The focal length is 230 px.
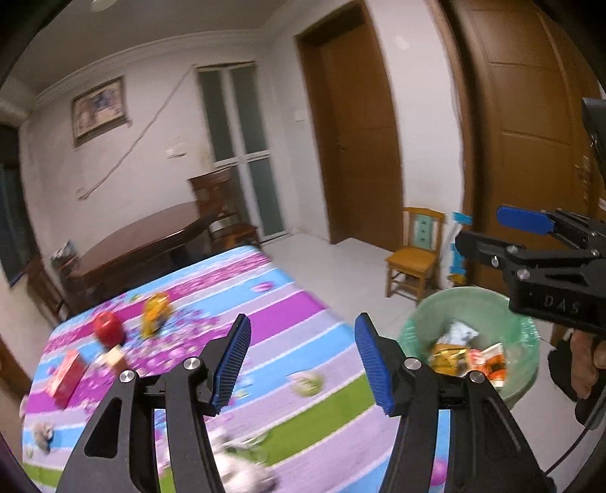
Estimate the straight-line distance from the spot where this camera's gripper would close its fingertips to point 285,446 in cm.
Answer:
17.1

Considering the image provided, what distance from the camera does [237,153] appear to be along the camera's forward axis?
219.9cm

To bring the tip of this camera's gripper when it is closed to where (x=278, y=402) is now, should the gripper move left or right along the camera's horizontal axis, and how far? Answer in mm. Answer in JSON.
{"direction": "left", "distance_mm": 29}

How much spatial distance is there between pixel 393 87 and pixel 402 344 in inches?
57.31

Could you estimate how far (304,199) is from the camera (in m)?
2.46

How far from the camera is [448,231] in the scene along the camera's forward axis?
3.874 feet

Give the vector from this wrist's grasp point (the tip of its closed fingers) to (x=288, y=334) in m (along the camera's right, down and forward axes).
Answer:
(-0.022, 0.081, 0.211)

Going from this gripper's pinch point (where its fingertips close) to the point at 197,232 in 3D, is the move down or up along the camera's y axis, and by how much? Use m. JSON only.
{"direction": "up", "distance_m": 0.170}

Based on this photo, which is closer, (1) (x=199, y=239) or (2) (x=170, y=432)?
(2) (x=170, y=432)

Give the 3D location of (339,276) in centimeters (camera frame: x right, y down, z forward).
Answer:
(28.3, 13.9, 176.3)

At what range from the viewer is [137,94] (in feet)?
4.46

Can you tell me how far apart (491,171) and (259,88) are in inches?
90.91

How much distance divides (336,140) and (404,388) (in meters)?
2.20

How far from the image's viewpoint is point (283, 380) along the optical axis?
266mm

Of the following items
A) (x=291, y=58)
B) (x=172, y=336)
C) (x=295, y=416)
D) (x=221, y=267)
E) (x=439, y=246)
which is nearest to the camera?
(x=295, y=416)

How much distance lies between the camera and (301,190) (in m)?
2.44

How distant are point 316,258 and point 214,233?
98.6cm

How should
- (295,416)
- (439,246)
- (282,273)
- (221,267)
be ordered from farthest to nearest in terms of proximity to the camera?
(439,246) → (221,267) → (282,273) → (295,416)

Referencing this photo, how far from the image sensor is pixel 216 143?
203.4 cm

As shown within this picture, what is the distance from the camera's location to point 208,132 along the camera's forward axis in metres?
1.91

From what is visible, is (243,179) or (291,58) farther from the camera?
(243,179)

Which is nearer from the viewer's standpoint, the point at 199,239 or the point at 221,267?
the point at 221,267

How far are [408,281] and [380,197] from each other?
0.74 meters

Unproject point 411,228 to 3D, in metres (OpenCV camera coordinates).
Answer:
(0.693, -0.194, 1.370)

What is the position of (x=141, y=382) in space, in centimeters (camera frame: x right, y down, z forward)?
(-6.1, 4.6, 6.3)

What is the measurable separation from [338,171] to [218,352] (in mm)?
2172

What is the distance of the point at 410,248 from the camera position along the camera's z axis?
137.5 cm
